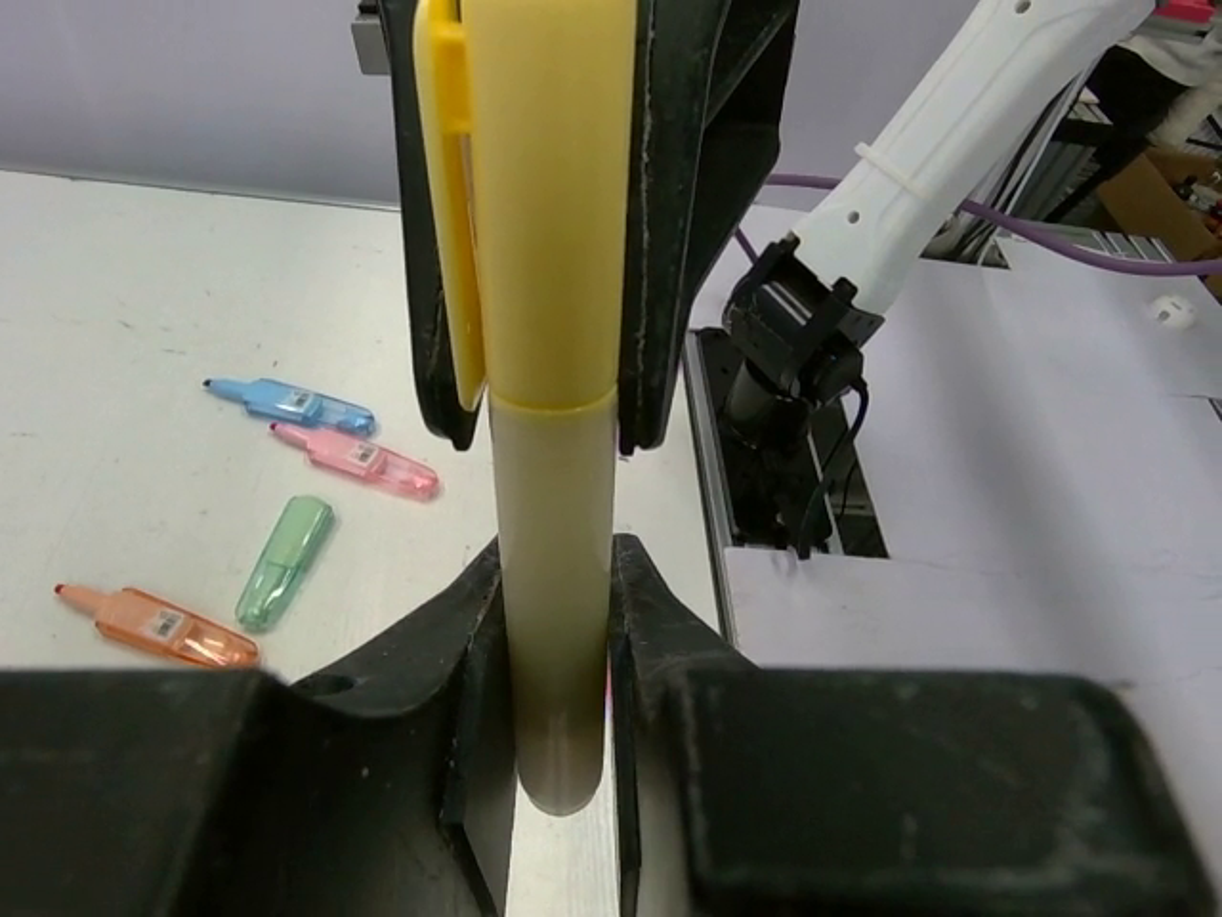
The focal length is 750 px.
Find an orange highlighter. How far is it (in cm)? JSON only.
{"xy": [128, 616], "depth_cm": 39.2}
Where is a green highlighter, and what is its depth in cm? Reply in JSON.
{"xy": [308, 520], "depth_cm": 44.6}
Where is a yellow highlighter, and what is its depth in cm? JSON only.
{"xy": [524, 81], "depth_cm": 6.0}
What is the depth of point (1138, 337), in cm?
73.0
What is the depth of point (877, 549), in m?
0.52
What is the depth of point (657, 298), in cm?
8.4
